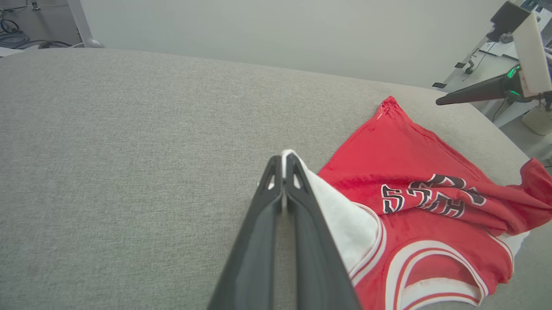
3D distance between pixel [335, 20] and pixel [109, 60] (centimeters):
53.1
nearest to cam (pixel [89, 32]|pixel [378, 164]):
pixel [378, 164]
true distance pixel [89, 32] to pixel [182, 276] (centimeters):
67.4
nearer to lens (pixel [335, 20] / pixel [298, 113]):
pixel [298, 113]
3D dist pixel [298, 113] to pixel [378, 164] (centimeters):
13.5
